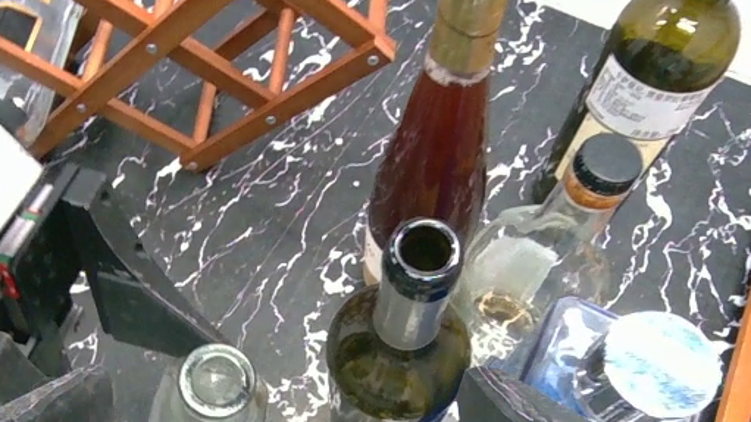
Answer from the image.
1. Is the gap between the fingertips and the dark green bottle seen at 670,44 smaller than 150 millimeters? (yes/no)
No
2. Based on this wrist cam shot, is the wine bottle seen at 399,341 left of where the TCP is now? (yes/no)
No
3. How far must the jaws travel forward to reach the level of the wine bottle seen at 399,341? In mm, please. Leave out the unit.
83
